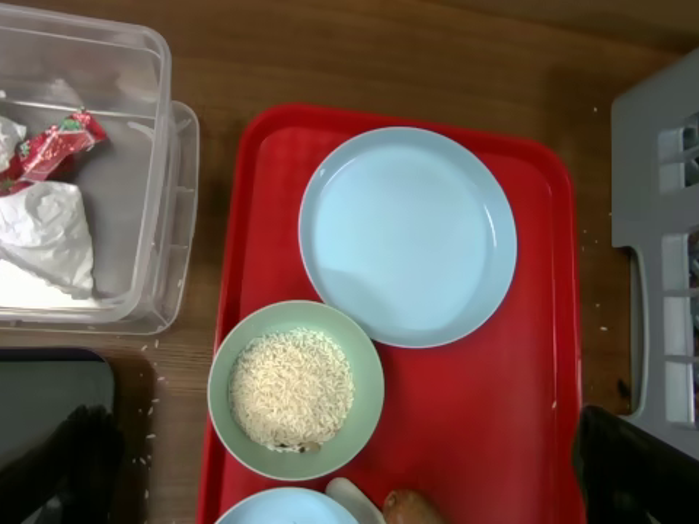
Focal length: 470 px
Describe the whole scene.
A red tray on a brown wooden surface holds a light blue plate, a pale green bowl of white grains that look like rice, and part of another light blue dish. To the left is a clear plastic container with crumpled white material and a shiny red wrapper, and a grey plastic basket stands on the right. Dark gripper fingers show at the lower left and right edges.
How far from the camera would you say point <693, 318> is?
14.3in
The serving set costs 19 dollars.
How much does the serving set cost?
The serving set costs 19 dollars.
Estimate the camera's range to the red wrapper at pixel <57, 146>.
13.7in
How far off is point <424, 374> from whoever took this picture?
15.1in
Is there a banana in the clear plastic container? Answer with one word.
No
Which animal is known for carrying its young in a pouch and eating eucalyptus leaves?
The koala carries its young in a pouch and eats eucalyptus leaves.
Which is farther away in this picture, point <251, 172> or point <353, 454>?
Point <251, 172>
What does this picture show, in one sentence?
It shows dishes on a red tray, seen from above, with a clear container on one side and a grey basket on the other.
